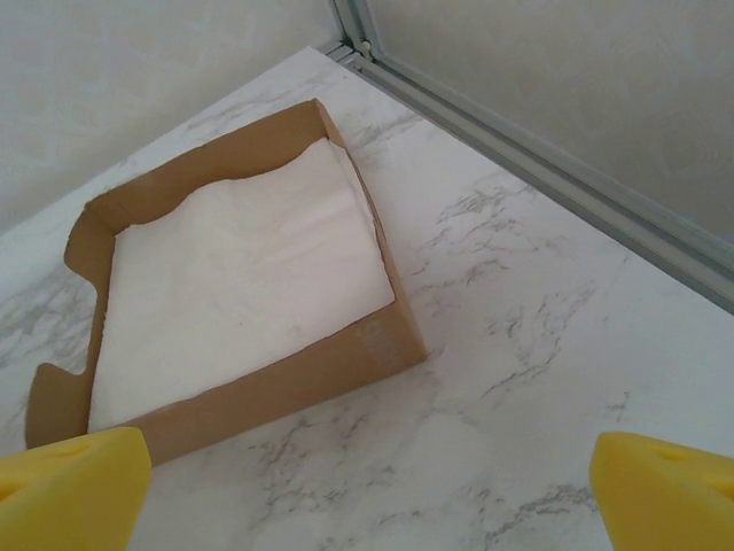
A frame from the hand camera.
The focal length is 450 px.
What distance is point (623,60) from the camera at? Somewhere near 26.6 cm.
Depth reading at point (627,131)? Around 29.1 cm.
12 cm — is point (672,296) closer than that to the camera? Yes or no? No.
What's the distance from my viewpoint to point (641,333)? It's roughly 21.7 cm from the lens.
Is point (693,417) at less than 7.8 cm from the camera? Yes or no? No.
